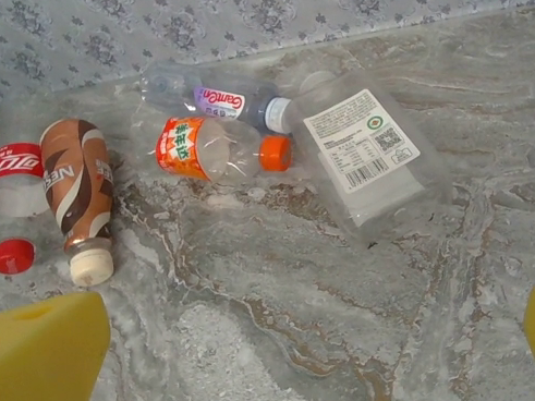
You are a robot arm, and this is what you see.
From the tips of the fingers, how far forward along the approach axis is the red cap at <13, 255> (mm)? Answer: 217 mm
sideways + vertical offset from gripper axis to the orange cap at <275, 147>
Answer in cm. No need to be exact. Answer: 3 cm to the left / 8 cm down
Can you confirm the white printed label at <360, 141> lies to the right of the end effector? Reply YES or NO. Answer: YES
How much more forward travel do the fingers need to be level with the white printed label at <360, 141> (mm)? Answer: 226 mm
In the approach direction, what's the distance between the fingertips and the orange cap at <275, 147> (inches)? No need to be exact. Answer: 10 in
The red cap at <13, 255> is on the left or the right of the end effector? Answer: Left
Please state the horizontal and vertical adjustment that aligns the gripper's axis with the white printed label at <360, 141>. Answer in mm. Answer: 36 mm to the right / 62 mm down
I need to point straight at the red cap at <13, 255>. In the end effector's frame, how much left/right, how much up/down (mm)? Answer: 254 mm to the left / 164 mm down
